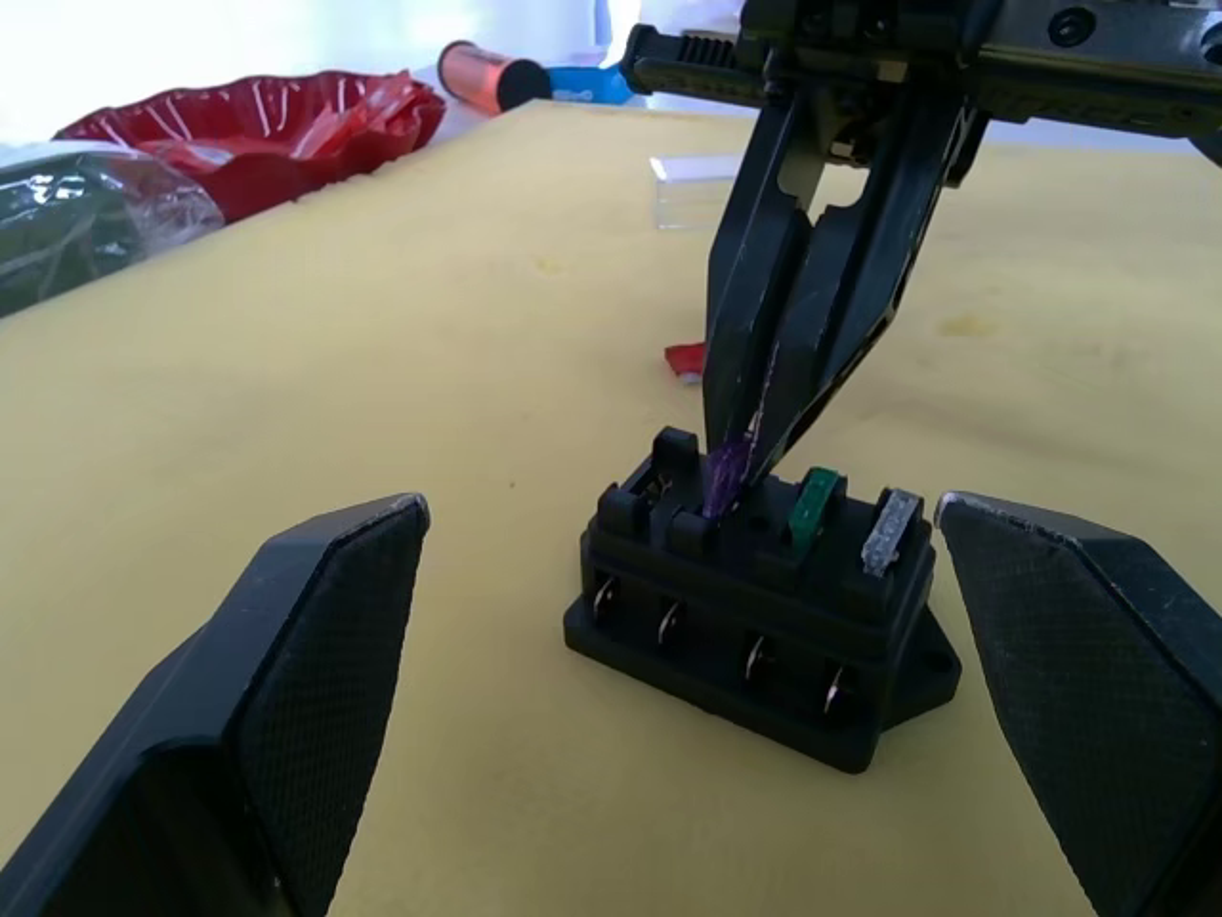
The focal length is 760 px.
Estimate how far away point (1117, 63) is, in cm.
11.0
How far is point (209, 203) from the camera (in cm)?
38.9
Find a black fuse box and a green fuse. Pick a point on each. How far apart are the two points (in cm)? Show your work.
Black fuse box: pixel (753, 616), depth ≈ 13.8 cm
Green fuse: pixel (821, 482), depth ≈ 13.9 cm
Difference in the image plane ≈ 2.8 cm
Depth difference = 13.9 − 13.8 = 0.1 cm
Straight-line distance = √(difference in the image plane² + depth difference²) = √(2.8² + 0.1²) = 2.8 cm
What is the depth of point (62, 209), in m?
0.341
